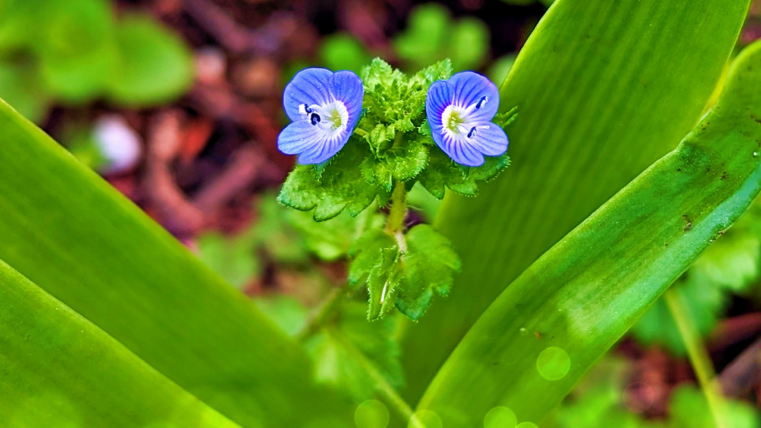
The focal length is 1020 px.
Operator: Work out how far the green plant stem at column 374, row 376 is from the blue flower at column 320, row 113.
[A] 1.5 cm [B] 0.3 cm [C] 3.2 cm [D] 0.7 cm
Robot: [C]
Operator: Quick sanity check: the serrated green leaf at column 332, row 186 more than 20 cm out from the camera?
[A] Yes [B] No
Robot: [B]
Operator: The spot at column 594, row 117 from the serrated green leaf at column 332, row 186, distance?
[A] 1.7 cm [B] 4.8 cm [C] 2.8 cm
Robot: [C]
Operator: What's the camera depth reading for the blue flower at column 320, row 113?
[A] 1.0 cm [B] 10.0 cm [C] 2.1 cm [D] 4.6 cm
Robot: [B]
